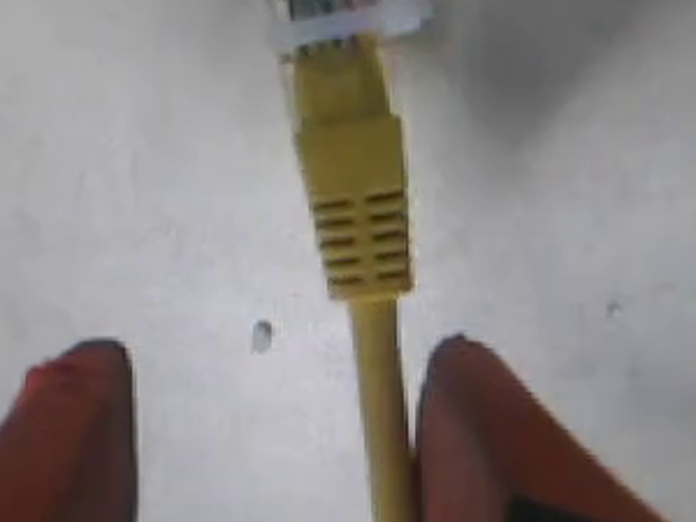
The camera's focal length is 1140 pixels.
| camera-nearest of the spot at (437, 335) and the spot at (446, 349) | spot at (446, 349) |
| the spot at (267, 356) depth value (centimeters) | 15.9 |
| sensor-to-spot at (319, 458) distance (centimeters) | 17.0 |
| the spot at (495, 77) depth estimate (centimeters) | 12.8 |
